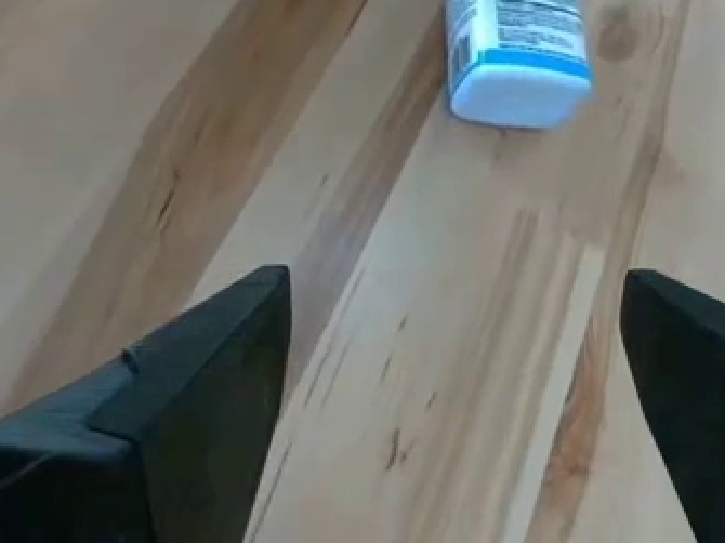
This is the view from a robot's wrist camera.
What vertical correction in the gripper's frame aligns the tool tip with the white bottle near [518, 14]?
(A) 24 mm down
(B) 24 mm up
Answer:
(B)
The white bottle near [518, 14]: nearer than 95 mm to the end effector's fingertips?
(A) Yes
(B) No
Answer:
(B)
